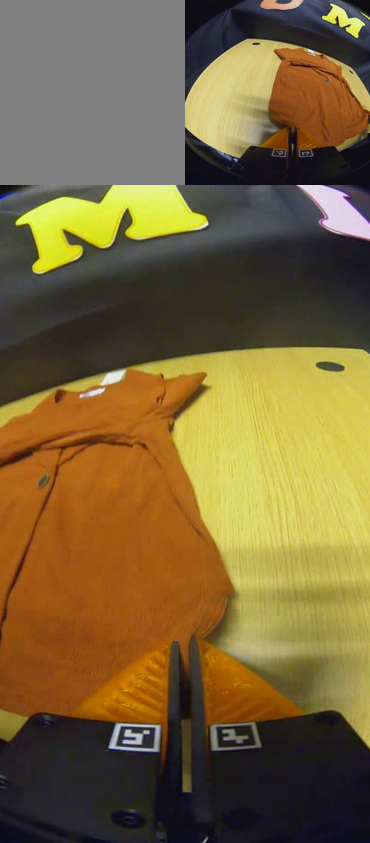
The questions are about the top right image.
The rust-orange garment @ <310, 98> is at a depth of 242 mm.
Relative to the camera, the wooden table @ <228, 84> sits at a depth of 228 mm.
Measured from the camera, the spot at pixel <295, 34> is 422 mm away.
Relative to the camera, the spot at pixel <229, 117> sits at a depth of 174 mm.
